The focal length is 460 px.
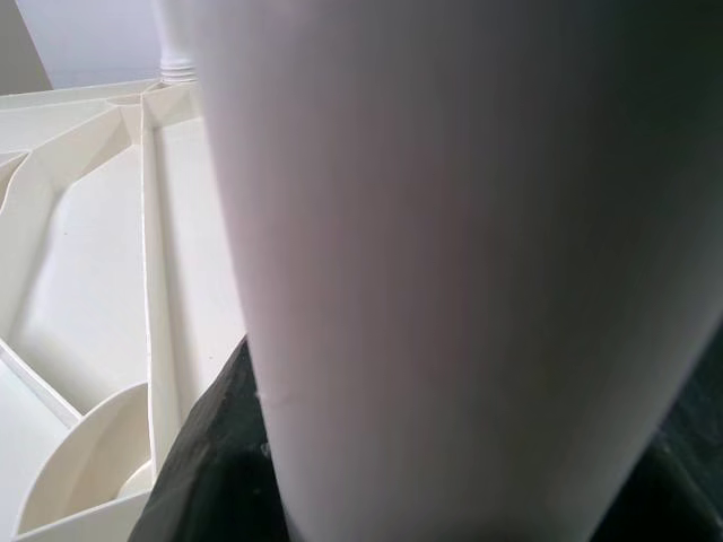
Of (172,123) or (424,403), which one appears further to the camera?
(172,123)

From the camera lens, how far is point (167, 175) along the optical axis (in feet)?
0.95

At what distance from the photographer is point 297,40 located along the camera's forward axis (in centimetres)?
4.4

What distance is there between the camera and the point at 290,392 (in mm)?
61

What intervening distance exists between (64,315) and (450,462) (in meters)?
0.18

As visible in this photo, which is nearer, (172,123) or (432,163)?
(432,163)

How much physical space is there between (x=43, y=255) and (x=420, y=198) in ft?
0.78

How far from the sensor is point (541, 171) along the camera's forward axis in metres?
0.04

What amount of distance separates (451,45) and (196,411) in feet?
0.19

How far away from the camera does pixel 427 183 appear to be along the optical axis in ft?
0.15

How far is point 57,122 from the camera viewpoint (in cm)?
34.5

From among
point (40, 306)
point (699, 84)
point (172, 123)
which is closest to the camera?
point (699, 84)

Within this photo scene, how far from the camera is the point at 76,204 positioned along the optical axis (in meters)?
0.27

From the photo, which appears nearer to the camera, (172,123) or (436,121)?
(436,121)

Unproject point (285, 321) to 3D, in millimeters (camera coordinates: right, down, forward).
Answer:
(-10, 7, 59)

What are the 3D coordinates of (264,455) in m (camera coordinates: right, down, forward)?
(-0.013, 0.025, 0.060)

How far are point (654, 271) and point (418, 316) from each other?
1.01 inches

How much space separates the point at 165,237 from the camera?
0.758ft

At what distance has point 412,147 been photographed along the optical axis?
0.149ft

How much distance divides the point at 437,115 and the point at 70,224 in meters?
0.26

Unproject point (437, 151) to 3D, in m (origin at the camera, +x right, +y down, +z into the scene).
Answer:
(0.008, -0.011, 0.045)

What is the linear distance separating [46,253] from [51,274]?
22mm

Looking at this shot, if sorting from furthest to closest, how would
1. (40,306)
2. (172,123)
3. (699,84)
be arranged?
(172,123) > (40,306) > (699,84)
